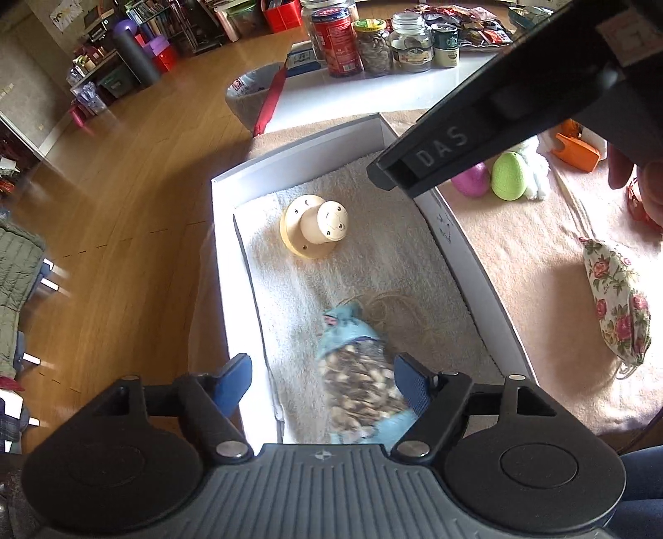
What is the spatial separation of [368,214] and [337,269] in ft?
0.230

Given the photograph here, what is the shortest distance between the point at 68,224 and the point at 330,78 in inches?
64.95

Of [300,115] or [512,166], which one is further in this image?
[300,115]

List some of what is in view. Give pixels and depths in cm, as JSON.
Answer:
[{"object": "pink egg", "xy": [470, 180], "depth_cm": 32.3}, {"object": "white box", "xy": [464, 245], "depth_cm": 21.6}]

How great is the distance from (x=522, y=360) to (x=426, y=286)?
0.129 m

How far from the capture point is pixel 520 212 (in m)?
0.327

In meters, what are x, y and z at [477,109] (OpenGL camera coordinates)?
(0.038, 0.044, -0.061)

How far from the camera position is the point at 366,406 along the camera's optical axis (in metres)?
0.216

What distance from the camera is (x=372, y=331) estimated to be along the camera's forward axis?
0.253 meters

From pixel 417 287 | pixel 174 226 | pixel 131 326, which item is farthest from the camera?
pixel 174 226

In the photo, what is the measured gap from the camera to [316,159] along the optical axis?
1.073ft

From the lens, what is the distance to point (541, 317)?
27.3 cm

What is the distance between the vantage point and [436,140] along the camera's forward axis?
79mm

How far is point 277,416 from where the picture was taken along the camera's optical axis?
10.16 inches

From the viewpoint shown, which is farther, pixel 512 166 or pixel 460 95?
pixel 512 166

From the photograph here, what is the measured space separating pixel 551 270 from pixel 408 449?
0.340m

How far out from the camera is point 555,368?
24.8cm

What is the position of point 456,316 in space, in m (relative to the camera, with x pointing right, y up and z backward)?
(0.122, -0.028, -0.266)
